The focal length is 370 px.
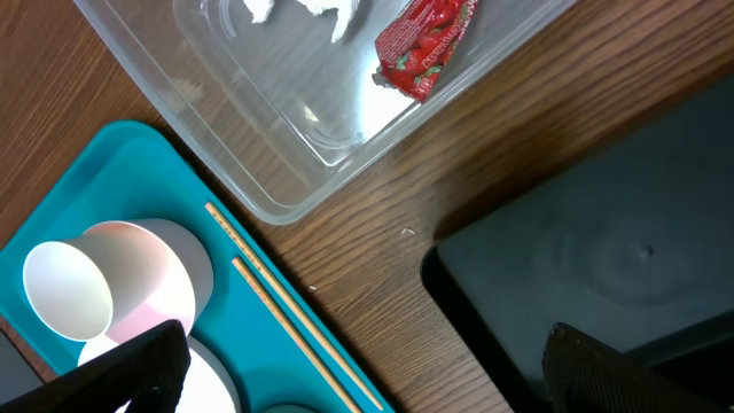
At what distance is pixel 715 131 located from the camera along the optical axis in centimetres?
23.0

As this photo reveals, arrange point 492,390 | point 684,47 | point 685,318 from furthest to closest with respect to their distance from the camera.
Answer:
point 492,390 → point 685,318 → point 684,47

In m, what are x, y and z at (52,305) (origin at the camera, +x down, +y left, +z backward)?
(0.074, 0.230, -0.272)

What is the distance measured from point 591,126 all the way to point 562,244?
8.4 cm

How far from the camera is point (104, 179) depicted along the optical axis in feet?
1.115

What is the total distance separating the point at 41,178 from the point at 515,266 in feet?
1.450

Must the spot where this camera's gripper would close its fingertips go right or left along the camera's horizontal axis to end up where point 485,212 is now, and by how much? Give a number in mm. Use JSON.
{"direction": "right", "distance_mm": 90}

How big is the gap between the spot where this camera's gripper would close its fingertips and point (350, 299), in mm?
230

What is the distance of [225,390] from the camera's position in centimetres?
34.7

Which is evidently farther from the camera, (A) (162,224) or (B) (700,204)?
(A) (162,224)

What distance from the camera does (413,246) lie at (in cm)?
29.5

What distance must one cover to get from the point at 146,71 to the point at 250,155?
0.383 feet

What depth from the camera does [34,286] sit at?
10.56 inches

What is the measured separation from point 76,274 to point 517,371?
1.124 feet

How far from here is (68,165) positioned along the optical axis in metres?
0.349

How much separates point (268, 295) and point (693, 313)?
324 mm

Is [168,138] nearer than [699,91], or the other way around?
[699,91]

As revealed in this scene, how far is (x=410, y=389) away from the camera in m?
0.330

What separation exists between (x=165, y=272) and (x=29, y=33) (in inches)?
9.60

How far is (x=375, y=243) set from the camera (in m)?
0.302

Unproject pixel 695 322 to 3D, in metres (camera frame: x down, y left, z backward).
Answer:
(0.084, -0.235, -0.261)

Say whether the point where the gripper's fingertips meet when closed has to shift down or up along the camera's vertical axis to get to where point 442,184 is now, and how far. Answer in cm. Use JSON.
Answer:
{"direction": "up", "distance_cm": 5.0}

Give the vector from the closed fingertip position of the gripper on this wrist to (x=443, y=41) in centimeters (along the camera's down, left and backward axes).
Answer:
(-12.9, -4.6, -11.9)

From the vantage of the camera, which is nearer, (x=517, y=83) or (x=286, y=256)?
(x=517, y=83)

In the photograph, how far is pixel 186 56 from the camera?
295 mm

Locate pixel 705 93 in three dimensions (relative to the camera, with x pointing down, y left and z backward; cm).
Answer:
(-6.8, -21.0, -22.7)

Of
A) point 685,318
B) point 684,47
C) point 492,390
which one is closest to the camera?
point 684,47
